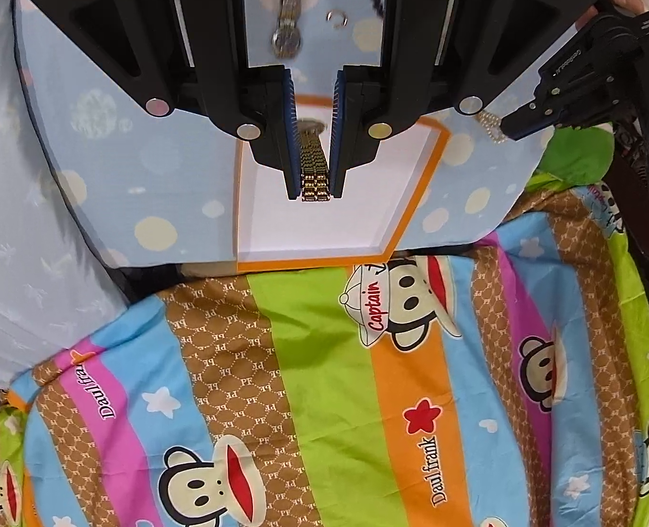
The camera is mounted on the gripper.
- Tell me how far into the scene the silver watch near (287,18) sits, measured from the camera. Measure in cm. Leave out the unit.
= 17.3
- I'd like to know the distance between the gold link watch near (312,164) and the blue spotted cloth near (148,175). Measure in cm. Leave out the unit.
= 21.3
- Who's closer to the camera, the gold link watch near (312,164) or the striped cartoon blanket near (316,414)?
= gold link watch
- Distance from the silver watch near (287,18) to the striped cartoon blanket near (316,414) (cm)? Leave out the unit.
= 49.9
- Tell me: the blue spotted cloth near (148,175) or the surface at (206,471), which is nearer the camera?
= blue spotted cloth near (148,175)
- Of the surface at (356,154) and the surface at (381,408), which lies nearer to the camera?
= surface at (356,154)
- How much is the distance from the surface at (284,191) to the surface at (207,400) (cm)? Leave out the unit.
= 32.7
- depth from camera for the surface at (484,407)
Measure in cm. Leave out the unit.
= 43.4
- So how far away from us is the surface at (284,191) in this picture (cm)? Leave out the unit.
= 31.2
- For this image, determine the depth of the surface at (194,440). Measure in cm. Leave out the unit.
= 39.0
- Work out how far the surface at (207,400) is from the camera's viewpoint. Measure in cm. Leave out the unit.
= 39.3
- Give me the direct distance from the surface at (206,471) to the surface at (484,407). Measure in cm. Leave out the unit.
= 49.5
